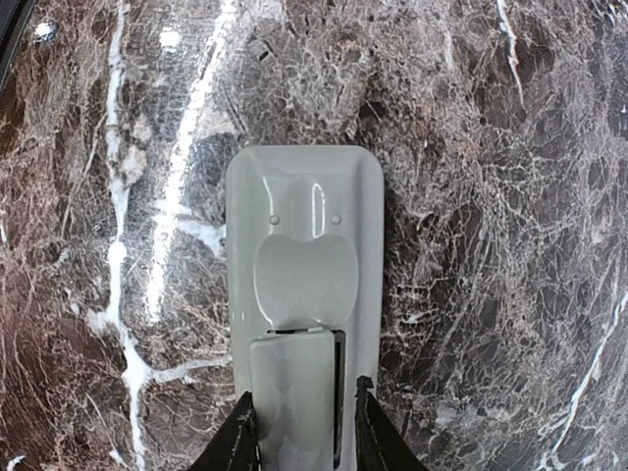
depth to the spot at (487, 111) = 11.3 centimetres
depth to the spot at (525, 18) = 11.0 centimetres
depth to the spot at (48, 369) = 12.0 centimetres
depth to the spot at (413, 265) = 11.8 centimetres
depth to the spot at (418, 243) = 11.7 centimetres
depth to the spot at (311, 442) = 8.2 centimetres
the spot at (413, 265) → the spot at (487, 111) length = 6.8 centimetres
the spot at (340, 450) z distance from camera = 8.5 centimetres
